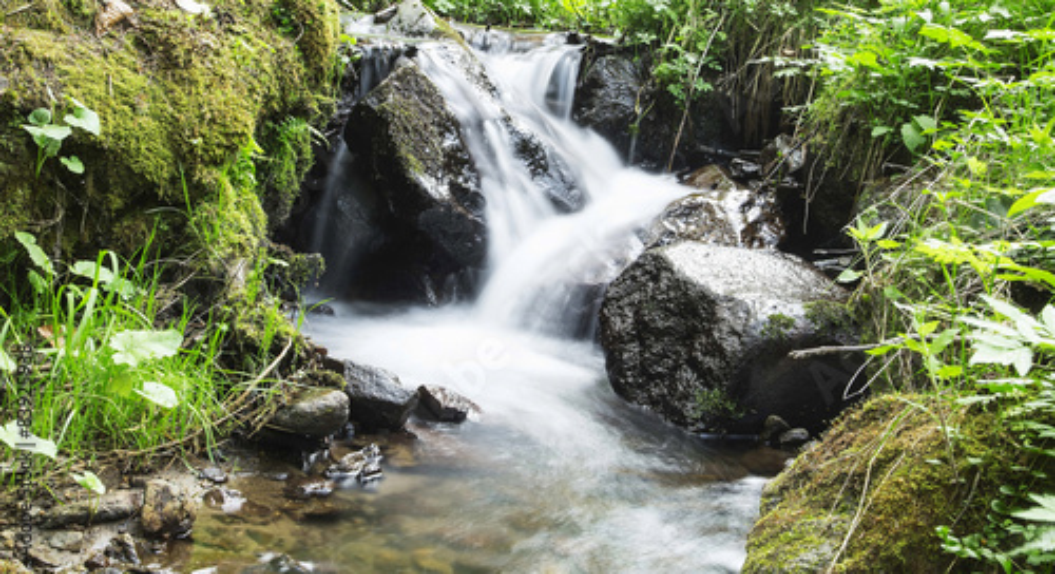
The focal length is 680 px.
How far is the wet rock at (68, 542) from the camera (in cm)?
222.5
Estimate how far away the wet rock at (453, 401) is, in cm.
399.2
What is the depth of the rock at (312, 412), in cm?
316.3
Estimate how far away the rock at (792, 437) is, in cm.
414.8
